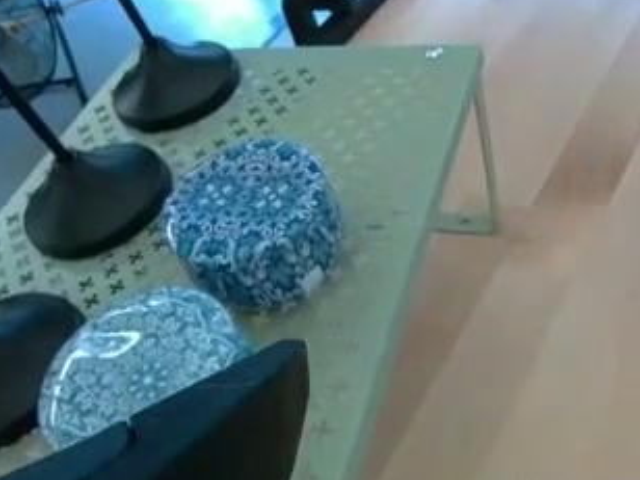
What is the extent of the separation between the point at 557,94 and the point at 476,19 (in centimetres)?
13.9

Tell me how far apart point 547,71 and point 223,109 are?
292 millimetres

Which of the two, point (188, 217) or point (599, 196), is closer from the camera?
point (188, 217)

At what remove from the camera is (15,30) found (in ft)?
7.854

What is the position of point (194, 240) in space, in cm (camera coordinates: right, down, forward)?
(-4.2, 0.0, 24.7)

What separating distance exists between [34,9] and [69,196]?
2.293 metres

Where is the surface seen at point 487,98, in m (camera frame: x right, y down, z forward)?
(0.135, -0.114, 0.529)

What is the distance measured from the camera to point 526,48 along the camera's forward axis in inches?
21.93

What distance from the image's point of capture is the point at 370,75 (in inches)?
13.81

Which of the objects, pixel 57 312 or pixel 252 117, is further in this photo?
pixel 252 117

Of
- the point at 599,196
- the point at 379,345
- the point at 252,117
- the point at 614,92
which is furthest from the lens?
the point at 614,92

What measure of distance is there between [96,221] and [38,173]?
0.069m

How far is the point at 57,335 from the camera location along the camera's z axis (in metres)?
0.277

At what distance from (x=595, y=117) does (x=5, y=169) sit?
221.5 cm

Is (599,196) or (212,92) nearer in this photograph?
(212,92)

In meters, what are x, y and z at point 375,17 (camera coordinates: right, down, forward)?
(0.055, -0.215, 0.656)

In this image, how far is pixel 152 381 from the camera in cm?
21.2

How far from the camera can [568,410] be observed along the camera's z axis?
0.342 meters

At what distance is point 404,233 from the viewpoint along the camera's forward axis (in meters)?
0.275

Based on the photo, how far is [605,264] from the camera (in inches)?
15.44

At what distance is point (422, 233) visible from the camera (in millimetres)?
274

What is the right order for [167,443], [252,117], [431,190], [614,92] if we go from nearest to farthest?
[167,443]
[431,190]
[252,117]
[614,92]

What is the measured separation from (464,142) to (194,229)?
302mm
